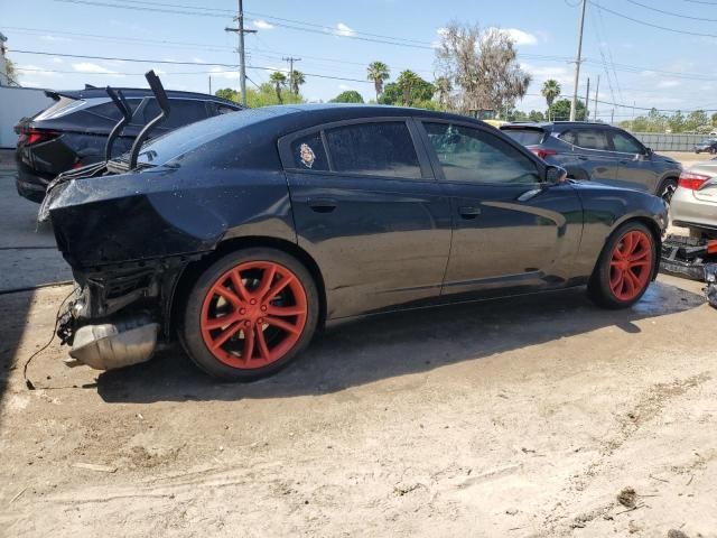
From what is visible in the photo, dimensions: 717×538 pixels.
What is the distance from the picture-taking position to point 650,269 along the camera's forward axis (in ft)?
16.2

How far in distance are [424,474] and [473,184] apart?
6.85ft

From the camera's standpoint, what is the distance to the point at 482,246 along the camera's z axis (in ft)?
13.0

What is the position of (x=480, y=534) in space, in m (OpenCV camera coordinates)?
(0.47, 1.01, 2.23)

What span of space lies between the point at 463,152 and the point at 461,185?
0.27 metres

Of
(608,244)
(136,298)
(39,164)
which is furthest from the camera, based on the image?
(39,164)

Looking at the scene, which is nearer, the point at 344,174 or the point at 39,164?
the point at 344,174

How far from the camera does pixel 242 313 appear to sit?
10.9 ft

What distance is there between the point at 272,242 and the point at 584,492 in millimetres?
2012

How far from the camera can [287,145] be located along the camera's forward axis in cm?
341

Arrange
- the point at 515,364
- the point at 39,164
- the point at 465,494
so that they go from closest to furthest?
1. the point at 465,494
2. the point at 515,364
3. the point at 39,164

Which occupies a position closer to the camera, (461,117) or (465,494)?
(465,494)

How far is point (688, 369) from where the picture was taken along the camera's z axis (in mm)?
3797

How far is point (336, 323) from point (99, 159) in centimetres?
490

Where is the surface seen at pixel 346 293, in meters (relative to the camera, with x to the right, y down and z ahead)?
(-0.07, 0.15, 3.55)

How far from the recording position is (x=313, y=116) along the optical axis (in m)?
3.55

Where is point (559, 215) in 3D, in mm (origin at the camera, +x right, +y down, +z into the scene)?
(1483, -393, 4297)

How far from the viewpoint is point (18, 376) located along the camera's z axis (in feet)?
11.1

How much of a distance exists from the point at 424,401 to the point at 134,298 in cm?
164

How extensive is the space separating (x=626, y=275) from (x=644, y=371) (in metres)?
1.35

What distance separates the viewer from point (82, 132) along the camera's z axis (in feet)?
23.3

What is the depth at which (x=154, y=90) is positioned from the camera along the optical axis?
3.24 metres
